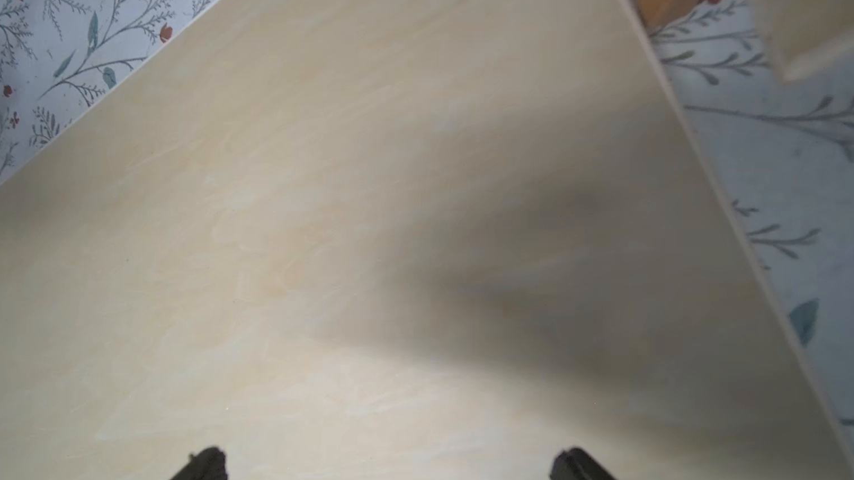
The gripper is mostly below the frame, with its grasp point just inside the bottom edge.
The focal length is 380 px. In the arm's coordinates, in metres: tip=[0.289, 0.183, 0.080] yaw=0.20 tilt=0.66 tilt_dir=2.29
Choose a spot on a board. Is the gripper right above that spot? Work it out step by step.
Board: pixel (373, 254)
Where the gripper would land: (455, 403)
Gap right in the picture ≈ -0.035 m
Gap up in the picture ≈ 0.058 m
Picture right, in the arm's axes = (cos(yaw), sin(yaw)) = (cos(0.20), sin(0.20)) = (0.980, 0.199)
Picture up, in the arm's axes = (-sin(yaw), cos(yaw)) = (-0.199, 0.980)
Move = gap right × picture right + gap up × picture up = -0.035 × (0.980, 0.199) + 0.058 × (-0.199, 0.980) = (-0.046, 0.050) m
Goal = tip + move = (0.289, 0.183) + (-0.046, 0.050) = (0.243, 0.233) m
Distance to move = √((-0.046)² + 0.050²) = 0.068 m
Lined up (within 0.02 m)? 0.068 ≥ 0.02, so no
